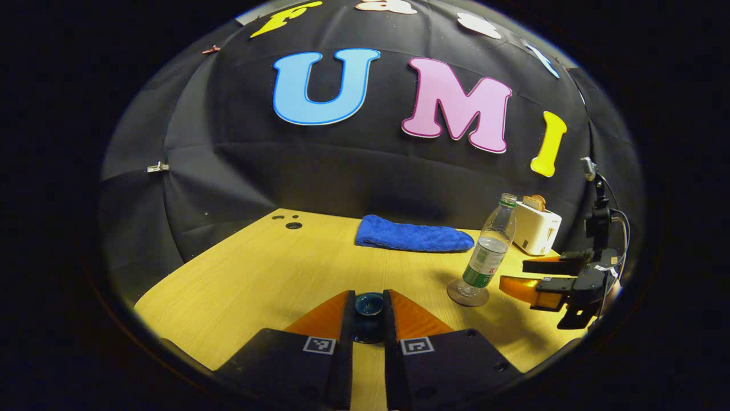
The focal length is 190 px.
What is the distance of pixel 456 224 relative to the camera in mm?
590

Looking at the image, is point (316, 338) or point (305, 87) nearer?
point (316, 338)

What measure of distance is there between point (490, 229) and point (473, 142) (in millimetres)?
356

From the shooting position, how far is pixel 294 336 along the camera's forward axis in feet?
0.209

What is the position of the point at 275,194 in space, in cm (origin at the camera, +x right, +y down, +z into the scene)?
(-33.2, -7.4, 62.2)

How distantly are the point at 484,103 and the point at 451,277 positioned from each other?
555 mm

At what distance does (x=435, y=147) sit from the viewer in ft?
1.520

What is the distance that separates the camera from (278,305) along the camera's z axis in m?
0.239

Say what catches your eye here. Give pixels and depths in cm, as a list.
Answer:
- teacup lid (369, 304): 12.0 cm

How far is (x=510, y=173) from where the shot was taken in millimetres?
455

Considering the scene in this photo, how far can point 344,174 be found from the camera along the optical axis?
545mm

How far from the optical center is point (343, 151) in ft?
1.657

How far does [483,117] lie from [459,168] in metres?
0.203

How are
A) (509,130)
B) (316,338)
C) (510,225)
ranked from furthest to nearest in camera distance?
(509,130), (510,225), (316,338)

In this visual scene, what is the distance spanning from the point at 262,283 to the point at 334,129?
47.3cm

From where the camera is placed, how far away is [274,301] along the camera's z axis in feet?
0.804

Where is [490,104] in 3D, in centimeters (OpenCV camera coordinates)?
(37.8, -36.9, 35.9)

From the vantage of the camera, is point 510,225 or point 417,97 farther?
point 417,97
